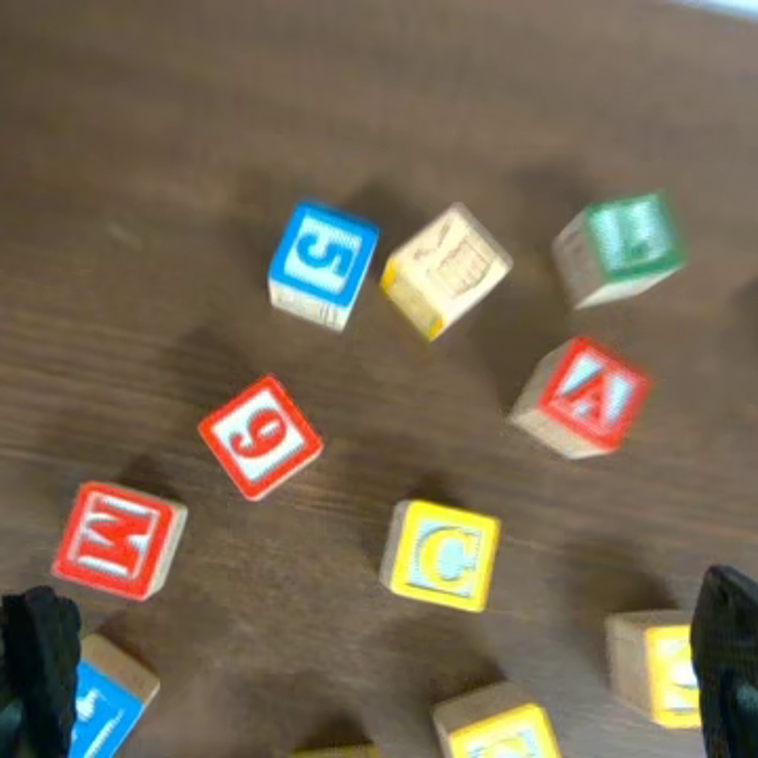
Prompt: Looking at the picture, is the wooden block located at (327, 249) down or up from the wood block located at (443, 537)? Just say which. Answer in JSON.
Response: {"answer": "up"}

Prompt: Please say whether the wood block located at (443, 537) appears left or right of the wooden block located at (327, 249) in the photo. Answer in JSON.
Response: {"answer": "right"}

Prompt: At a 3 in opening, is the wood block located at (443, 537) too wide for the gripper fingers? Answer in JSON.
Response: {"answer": false}

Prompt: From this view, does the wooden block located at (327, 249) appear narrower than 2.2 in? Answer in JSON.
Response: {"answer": true}

